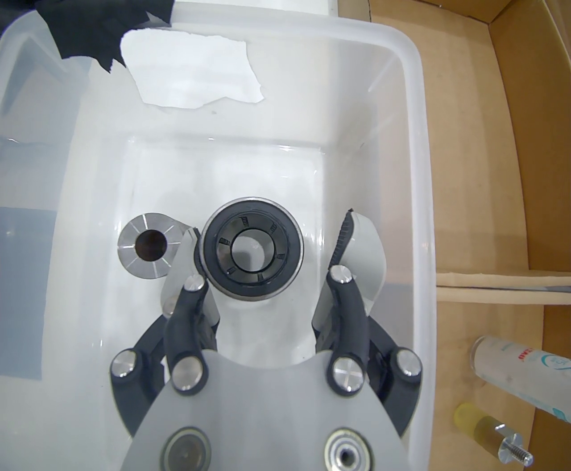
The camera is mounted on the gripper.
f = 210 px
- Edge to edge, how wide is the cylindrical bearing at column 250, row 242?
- roughly 50 mm
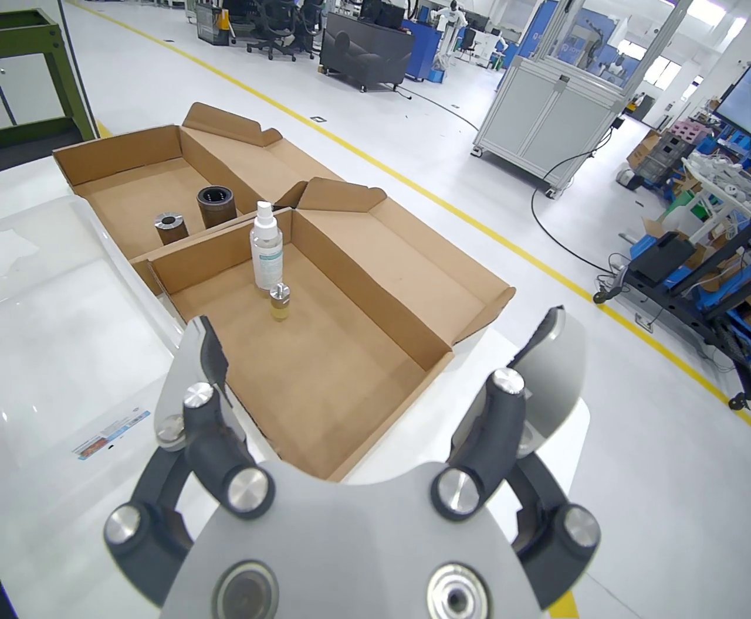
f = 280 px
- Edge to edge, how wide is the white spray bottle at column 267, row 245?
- roughly 39 mm
